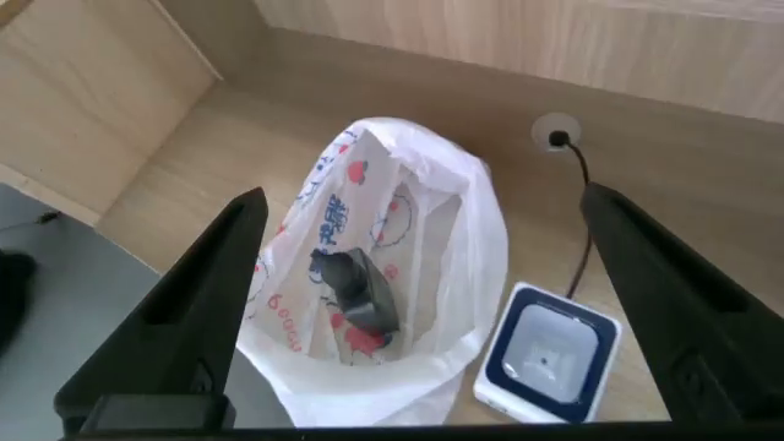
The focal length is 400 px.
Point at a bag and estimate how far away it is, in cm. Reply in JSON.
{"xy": [396, 200], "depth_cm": 49.6}
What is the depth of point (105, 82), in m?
0.579
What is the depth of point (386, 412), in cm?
36.0
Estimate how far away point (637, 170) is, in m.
0.450
